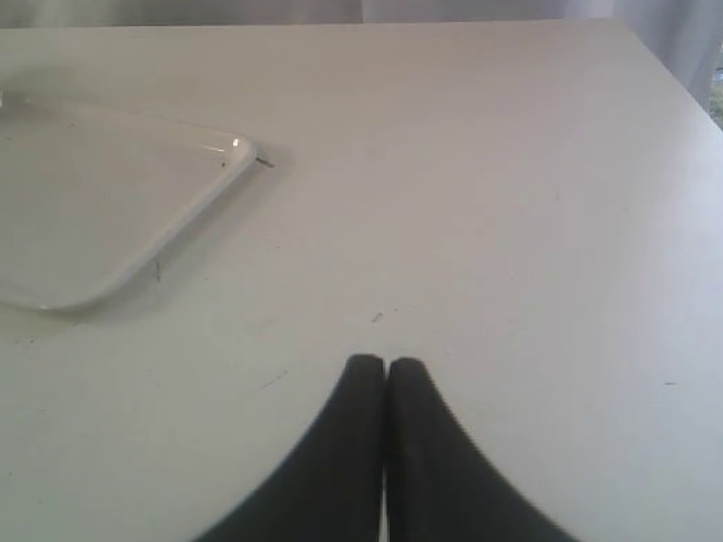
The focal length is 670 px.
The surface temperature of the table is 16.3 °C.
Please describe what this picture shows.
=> A pale, scuffed tabletop is shown with part of a light-coloured tray at the left and the dark tips of a gripper at the bottom.
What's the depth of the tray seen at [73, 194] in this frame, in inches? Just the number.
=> 17.8
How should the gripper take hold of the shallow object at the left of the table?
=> Grip its raised rim gently
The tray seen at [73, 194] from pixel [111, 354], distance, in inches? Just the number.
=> 6.3
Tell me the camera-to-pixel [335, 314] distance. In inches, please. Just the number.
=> 13.7
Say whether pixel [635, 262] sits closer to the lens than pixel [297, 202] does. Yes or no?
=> Yes.
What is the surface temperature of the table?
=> 16.3 °C
